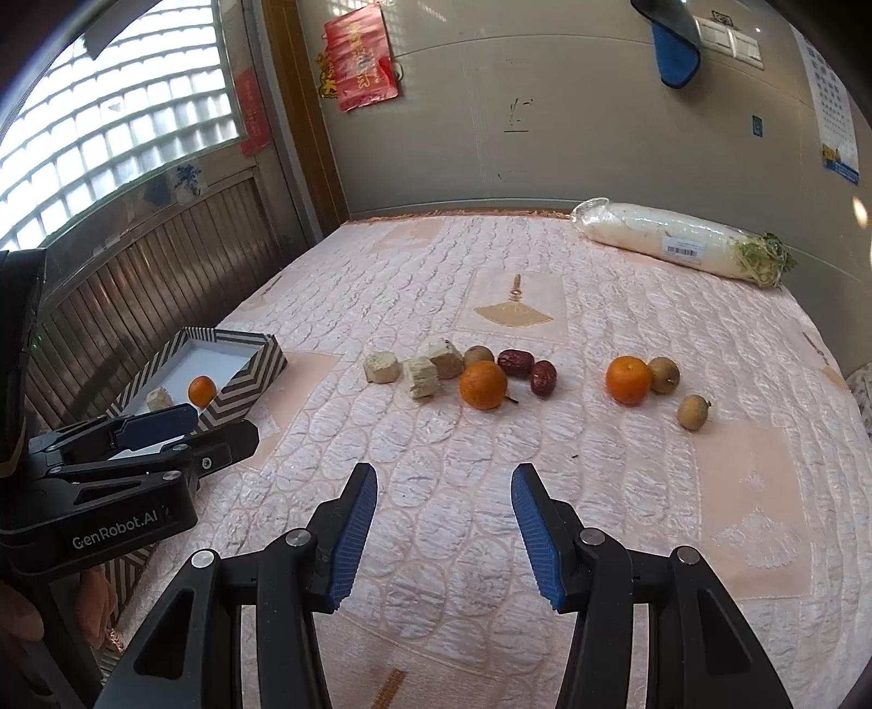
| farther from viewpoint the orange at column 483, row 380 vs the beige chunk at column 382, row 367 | The beige chunk. |
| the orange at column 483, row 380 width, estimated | 31 mm. |
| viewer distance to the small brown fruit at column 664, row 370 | 199 mm. |
